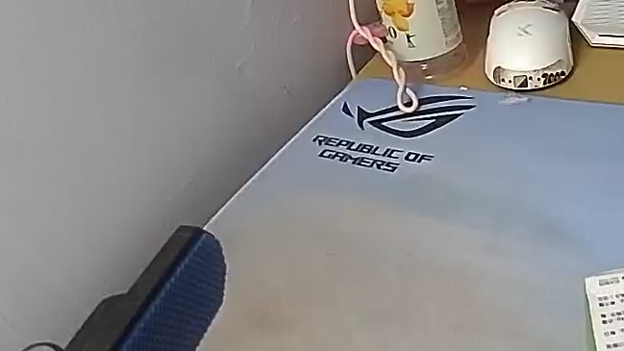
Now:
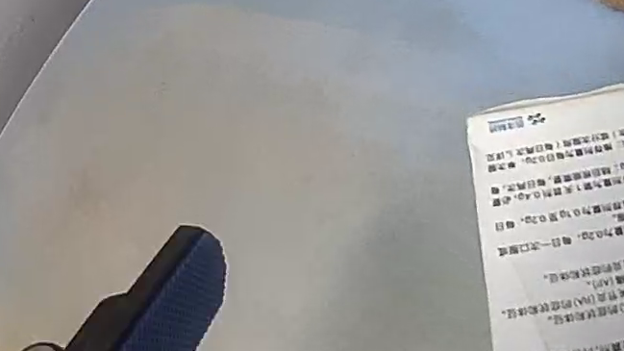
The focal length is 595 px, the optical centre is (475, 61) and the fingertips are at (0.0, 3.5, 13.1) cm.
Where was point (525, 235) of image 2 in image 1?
[621, 337]
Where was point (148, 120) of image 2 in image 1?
[320, 279]
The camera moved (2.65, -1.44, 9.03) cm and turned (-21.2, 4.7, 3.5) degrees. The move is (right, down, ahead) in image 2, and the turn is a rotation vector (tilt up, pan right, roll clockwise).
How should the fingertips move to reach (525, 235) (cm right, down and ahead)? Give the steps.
Same point in image 1: (621, 337)
Lens distortion: too large to triangulate
Depth ≈ 10.7 cm
Right of the camera = (x - centre x) * depth / focal length = (525 - 475) * 10.7 / 595 = 0.9 cm
Down from the camera = (y - centre y) * depth / focal length = (235 - 61) * 10.7 / 595 = 3.1 cm
Offset = (right, down, depth) - fingertips = (0.9, 3.1, 10.7) - (0.0, 3.5, 13.1) = (0.9, -0.4, -2.4) cm
Is that point where the fingertips would close? yes
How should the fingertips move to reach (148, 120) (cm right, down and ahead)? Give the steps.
Same point in image 1: (320, 279)
Lens distortion: too large to triangulate
Depth ≈ 20.1 cm
Right of the camera ≈ -12.4 cm
Down from the camera ≈ 2.2 cm
Offset = (right, down, depth) - fingertips = (-12.4, 2.2, 20.1) - (0.0, 3.5, 13.1) = (-12.4, -1.3, 7.0) cm
Is that point where the fingertips would close? no
